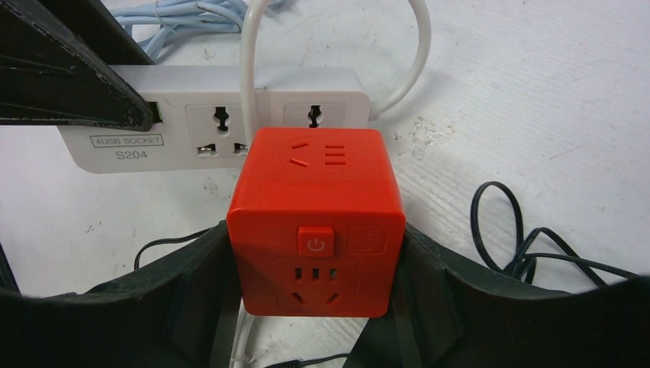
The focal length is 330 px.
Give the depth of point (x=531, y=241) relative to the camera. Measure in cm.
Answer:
17.5 cm
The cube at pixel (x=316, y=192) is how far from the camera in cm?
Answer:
11.2 cm
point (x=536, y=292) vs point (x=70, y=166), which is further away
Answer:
Point (x=70, y=166)
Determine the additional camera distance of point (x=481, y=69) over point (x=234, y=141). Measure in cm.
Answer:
3.0 cm
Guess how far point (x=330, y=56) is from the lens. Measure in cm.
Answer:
26.1 cm
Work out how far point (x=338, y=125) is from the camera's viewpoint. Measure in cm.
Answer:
18.0 cm
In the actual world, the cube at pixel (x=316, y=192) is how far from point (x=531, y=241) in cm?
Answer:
13.2 cm
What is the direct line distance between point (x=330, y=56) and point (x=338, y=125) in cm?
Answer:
10.6 cm
